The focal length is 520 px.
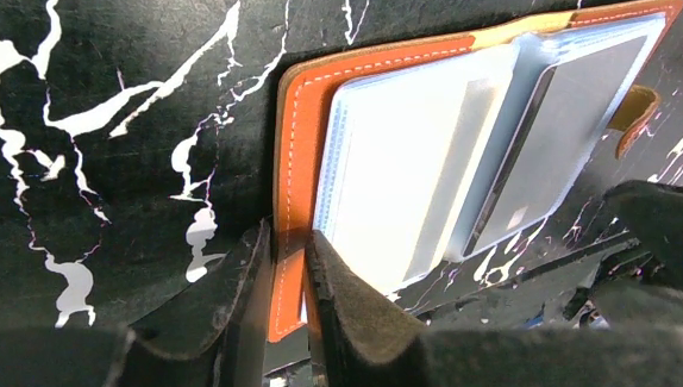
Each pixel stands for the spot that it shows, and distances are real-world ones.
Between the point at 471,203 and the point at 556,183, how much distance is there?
0.175 ft

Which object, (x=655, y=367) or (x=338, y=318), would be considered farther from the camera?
(x=338, y=318)

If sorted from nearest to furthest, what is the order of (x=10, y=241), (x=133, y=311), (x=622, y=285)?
(x=10, y=241) < (x=133, y=311) < (x=622, y=285)

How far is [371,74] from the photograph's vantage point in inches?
4.91

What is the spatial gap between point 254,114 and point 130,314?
6.7 cm

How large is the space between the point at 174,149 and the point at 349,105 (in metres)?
0.04

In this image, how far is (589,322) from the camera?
1.540 ft

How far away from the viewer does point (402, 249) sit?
179 mm

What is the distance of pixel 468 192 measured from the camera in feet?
0.58

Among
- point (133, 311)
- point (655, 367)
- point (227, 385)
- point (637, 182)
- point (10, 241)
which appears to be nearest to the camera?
point (655, 367)

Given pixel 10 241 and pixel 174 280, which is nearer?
pixel 10 241

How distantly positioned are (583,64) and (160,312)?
14.4 centimetres

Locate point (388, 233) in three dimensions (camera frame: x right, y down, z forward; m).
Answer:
(0.015, 0.013, 0.168)

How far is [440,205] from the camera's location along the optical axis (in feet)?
0.57

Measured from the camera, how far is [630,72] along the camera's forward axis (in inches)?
7.43

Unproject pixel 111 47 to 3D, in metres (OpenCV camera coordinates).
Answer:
(-0.042, -0.027, 0.089)

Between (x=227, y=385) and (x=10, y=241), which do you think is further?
(x=10, y=241)

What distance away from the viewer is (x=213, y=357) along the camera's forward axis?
0.201 ft

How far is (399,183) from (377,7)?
0.172 feet

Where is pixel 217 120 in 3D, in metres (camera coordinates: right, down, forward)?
(-0.028, -0.016, 0.114)

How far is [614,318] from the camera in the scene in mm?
162

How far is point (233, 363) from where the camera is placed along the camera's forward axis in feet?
0.26

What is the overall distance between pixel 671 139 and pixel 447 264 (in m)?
0.17
